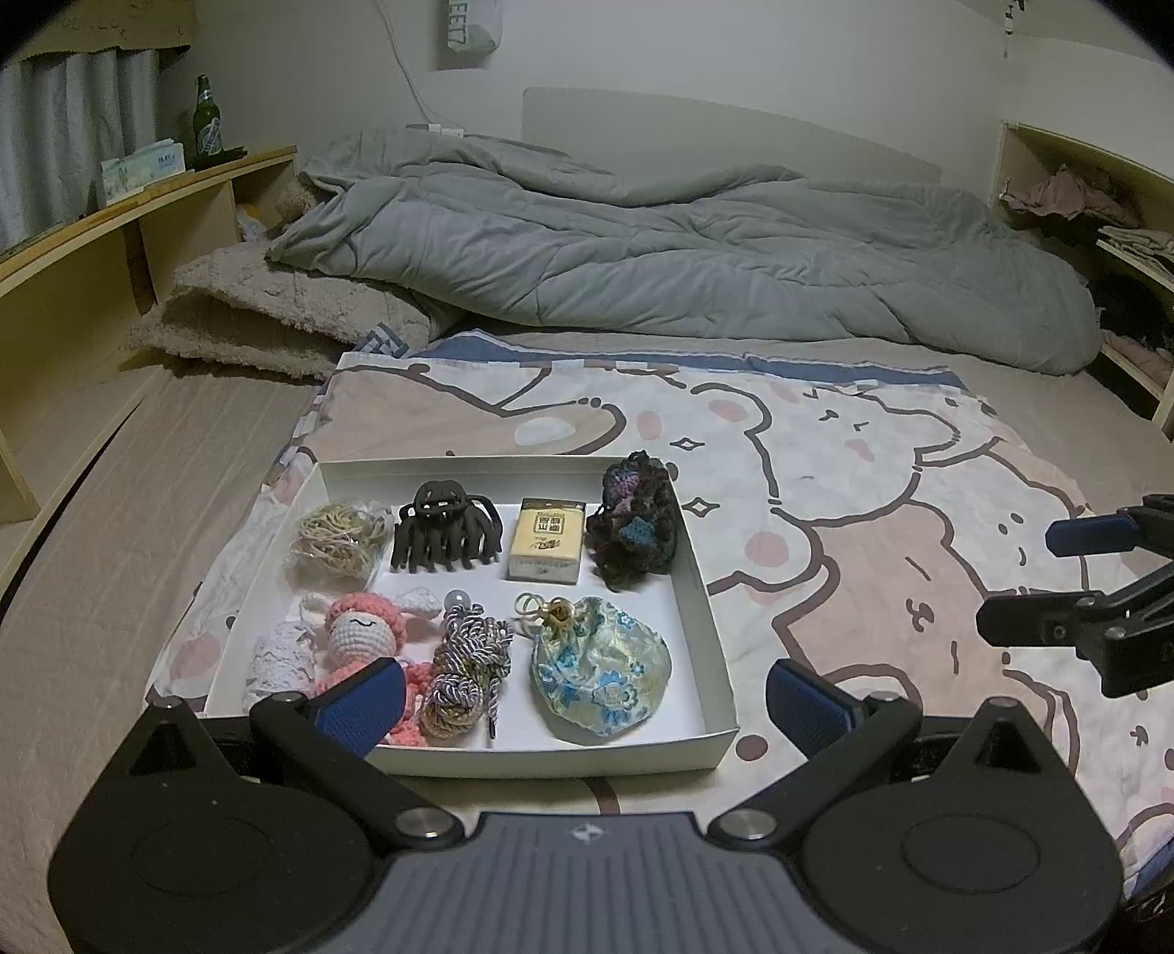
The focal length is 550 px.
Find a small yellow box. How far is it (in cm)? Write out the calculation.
Position in the image: (549, 539)
Edges: (510, 537), (582, 544)
Size in the image = sqrt((582 - 510)^2 + (544 - 537)^2) = 72 px
Physical size: about 5.5 cm
Depth = focal length * physical size / size in the image = 550 * 5.5 / 72 = 42.0 cm
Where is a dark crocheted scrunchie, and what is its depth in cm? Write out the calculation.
Position in the image: (635, 532)
Edges: (629, 457), (632, 583)
Size in the image = sqrt((632 - 629)^2 + (583 - 457)^2) = 126 px
Physical size: about 10.0 cm
Depth = focal length * physical size / size in the image = 550 * 10.0 / 126 = 43.7 cm
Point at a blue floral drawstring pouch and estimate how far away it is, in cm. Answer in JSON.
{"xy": [599, 671], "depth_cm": 32.8}
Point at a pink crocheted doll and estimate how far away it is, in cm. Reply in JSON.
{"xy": [364, 635], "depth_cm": 31.6}
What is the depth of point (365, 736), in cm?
10.8
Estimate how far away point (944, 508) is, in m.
0.515
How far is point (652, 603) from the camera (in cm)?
41.2
